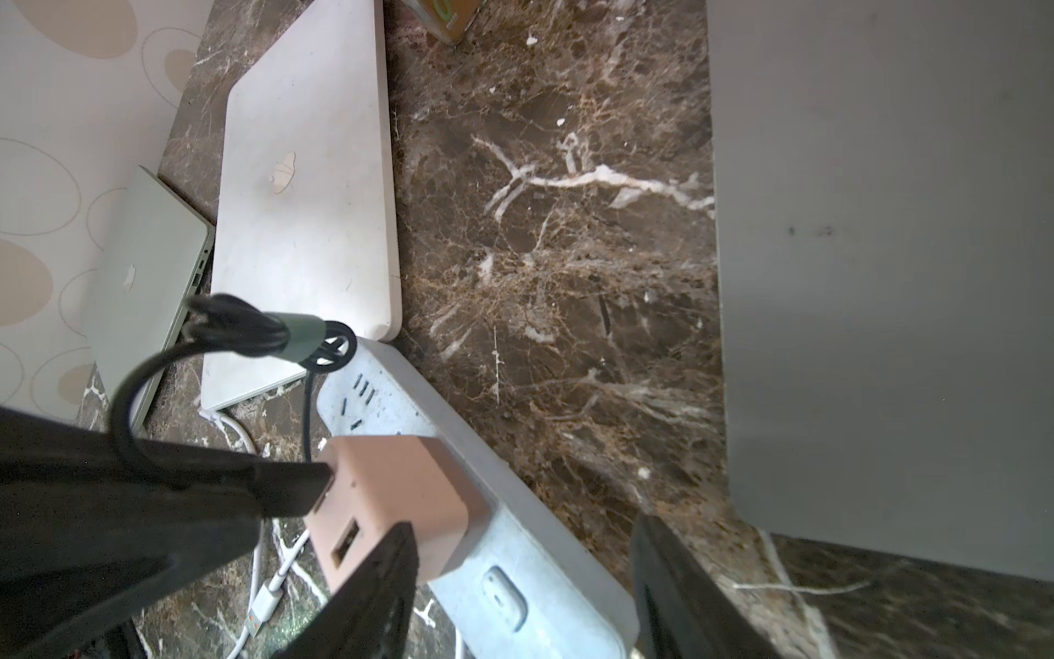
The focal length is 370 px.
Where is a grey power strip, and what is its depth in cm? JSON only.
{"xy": [532, 600], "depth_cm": 11.7}
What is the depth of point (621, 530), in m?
0.138
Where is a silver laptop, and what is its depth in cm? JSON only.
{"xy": [159, 239], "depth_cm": 39.9}
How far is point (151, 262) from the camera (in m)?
0.398
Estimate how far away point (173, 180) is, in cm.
44.9
